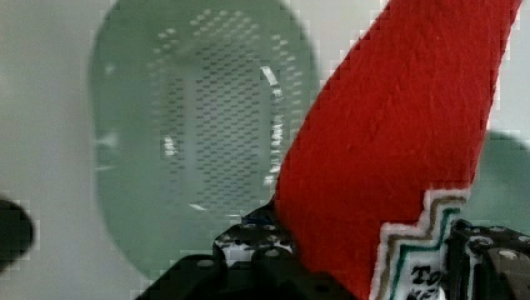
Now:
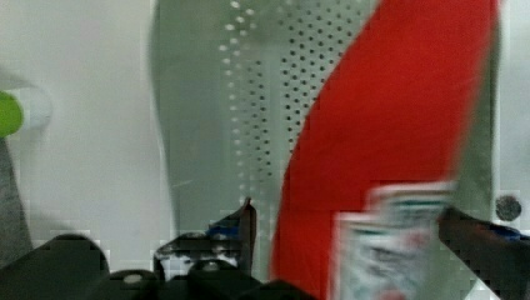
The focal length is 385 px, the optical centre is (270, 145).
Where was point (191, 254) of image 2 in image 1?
on the gripper
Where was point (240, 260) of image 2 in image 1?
on the gripper
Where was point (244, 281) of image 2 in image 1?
on the gripper
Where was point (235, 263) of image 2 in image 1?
on the gripper
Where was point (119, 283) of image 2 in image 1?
on the gripper
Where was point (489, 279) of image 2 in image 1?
on the gripper
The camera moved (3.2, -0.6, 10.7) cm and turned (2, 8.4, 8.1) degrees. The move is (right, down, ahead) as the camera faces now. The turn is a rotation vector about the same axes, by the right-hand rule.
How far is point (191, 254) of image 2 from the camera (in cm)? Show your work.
Match in image 1: it moves with the camera, so can't triangulate
Estimated depth ≈ 11.3 cm
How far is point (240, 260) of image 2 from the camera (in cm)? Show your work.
Match in image 1: it moves with the camera, so can't triangulate
Estimated depth ≈ 11.2 cm
